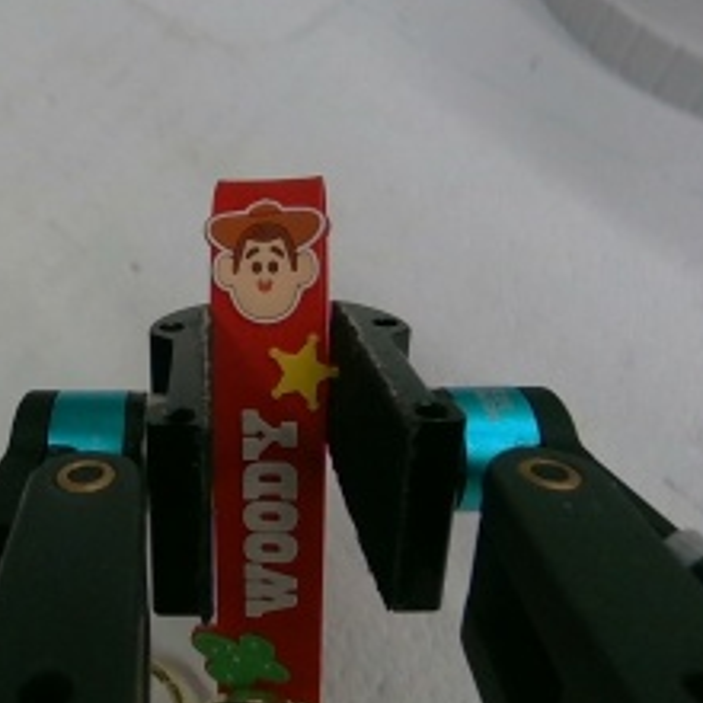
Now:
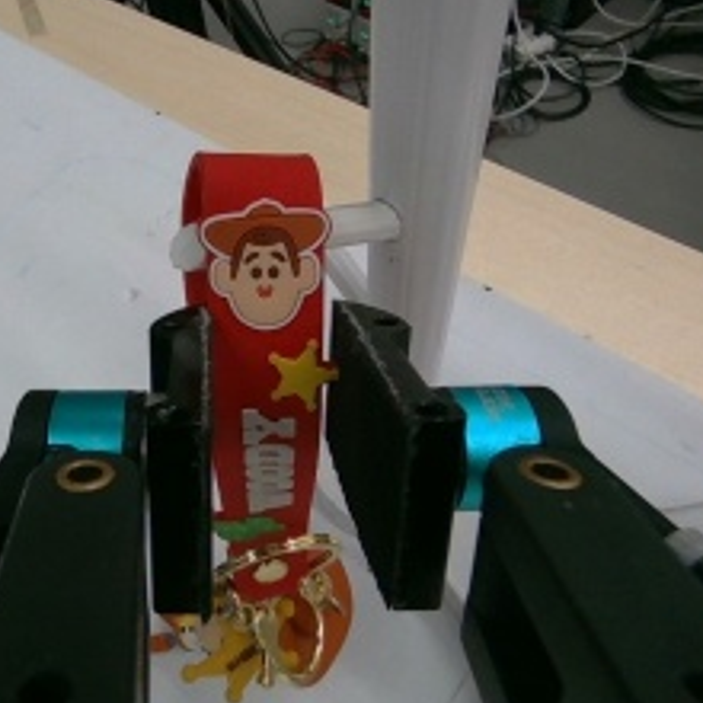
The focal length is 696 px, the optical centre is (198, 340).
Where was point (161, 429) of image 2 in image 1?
on the gripper
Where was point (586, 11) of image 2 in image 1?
out of view
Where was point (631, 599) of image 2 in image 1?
on the gripper
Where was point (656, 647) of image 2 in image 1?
on the gripper
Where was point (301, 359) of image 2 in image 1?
moved
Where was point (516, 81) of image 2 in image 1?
out of view
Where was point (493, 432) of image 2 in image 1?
on the gripper
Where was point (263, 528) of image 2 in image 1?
moved
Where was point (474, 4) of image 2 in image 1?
out of view
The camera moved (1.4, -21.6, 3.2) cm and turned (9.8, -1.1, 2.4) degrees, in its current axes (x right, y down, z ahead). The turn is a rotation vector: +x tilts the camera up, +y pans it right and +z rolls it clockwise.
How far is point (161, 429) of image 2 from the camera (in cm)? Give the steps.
Match in image 1: it moves with the camera, so can't triangulate
Estimated depth ≈ 8.0 cm
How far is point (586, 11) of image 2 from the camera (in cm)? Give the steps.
Match in image 1: out of view, so can't triangulate
Estimated depth ≈ 127.2 cm
